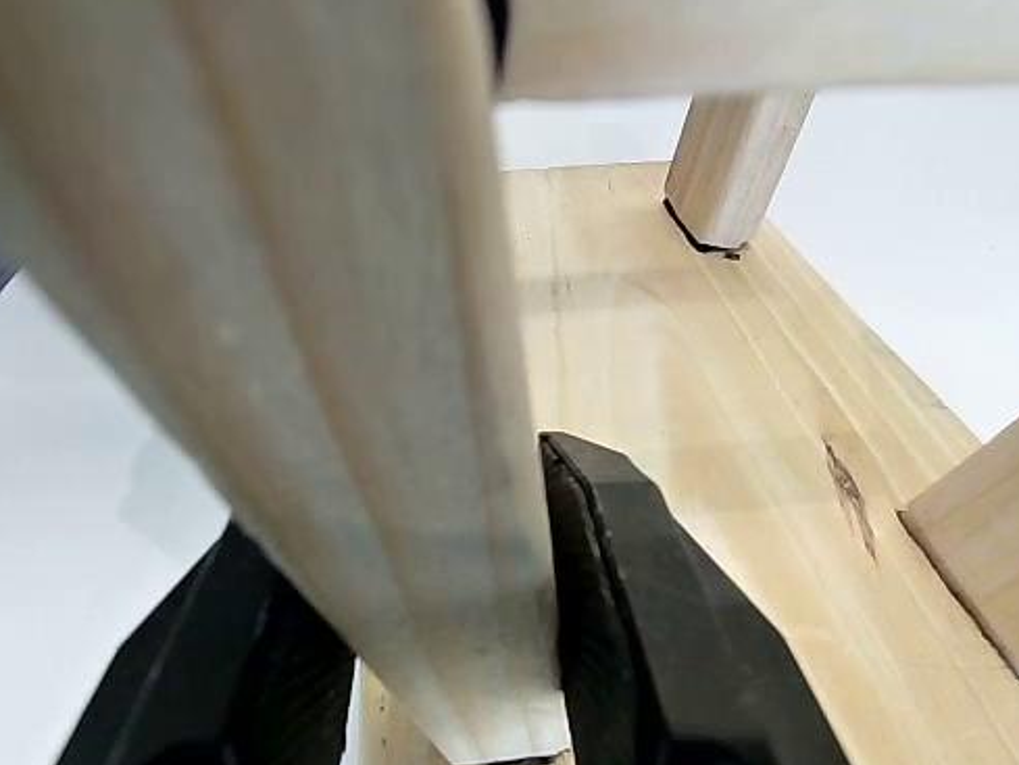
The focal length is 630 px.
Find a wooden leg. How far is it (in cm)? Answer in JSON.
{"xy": [736, 140], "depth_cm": 24.0}
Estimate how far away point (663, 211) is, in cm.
27.9
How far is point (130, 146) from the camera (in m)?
0.044
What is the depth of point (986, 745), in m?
0.115
